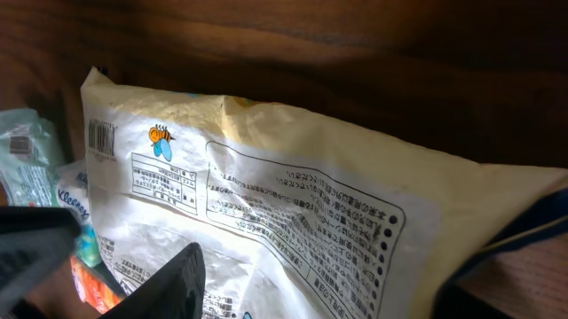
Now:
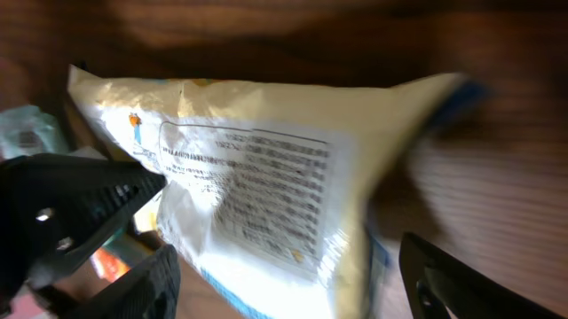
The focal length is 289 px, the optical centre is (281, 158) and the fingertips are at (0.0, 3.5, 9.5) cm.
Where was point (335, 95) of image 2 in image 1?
[412, 153]
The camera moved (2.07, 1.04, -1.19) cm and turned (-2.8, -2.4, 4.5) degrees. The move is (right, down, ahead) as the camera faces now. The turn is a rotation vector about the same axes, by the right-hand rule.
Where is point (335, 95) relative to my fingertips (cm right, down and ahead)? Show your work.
Match in image 1: (412, 153)
Lens distortion: small
Without the rotation = (412, 153) rotated by (2.8, 2.4, -4.5) degrees = (426, 128)
Disparity in x = 426 - 335 = 91 px
Pixels from centre = 426 - 281 = 145 px
Depth = (focal length * move right - pixels from centre * move ahead) / disparity = (289 * 2.07 - 145 * (-1.19)) / 91 = (598.23 - (-172.55)) / 91 = 770.78 / 91 = 8.5 cm
Right of the camera = (x - centre x) * depth / focal length = (335 - 281) * 8.5 / 289 = 1.6 cm
Down from the camera = (y - centre y) * depth / focal length = (95 - 158) * 8.5 / 289 = -1.9 cm
Offset = (right, down, depth) - fingertips = (1.6, -1.9, 8.5) - (0.0, 3.5, 9.5) = (1.6, -5.4, -1.0) cm
Between the fingers? no
